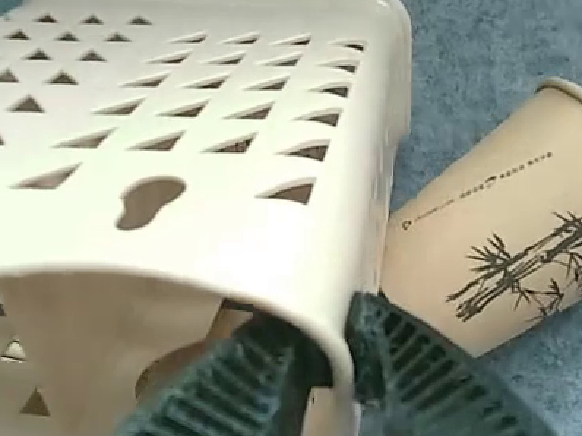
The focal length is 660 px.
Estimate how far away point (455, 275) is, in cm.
21.6
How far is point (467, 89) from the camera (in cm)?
28.1
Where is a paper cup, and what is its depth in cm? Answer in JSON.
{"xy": [531, 221], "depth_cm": 21.5}
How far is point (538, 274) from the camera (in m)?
0.22
